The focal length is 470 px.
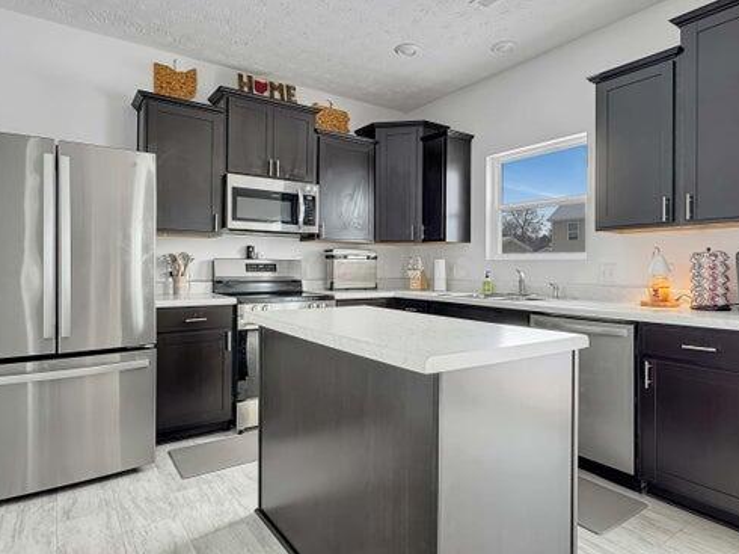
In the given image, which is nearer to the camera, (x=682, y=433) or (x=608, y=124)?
(x=682, y=433)

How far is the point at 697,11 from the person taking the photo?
2381mm

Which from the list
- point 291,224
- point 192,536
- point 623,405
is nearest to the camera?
point 192,536

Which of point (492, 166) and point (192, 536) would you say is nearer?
point (192, 536)

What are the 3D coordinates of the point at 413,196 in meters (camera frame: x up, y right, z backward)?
(0.75, 0.42, -4.35)

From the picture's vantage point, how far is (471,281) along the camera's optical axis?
4.34m

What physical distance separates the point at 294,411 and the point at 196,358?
5.06 feet

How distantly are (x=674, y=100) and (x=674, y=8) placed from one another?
76 cm

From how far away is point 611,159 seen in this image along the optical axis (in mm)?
2852

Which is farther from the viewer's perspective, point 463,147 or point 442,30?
point 463,147

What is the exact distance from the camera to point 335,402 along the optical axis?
1667mm

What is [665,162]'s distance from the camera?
258cm

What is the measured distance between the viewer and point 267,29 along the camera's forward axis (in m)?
3.25

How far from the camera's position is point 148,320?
275cm

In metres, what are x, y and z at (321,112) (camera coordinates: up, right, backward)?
(1.55, -0.45, -4.37)

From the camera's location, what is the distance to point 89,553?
1986 mm

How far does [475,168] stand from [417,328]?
302 centimetres

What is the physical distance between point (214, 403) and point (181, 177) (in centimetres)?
165

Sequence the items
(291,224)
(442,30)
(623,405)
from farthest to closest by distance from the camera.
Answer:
(291,224) > (442,30) > (623,405)

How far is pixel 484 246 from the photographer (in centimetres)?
421

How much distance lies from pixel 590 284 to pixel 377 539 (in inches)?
100

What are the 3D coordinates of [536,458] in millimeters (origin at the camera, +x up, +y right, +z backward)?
(-557, 515, -1453)

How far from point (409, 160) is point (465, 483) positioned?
352 cm
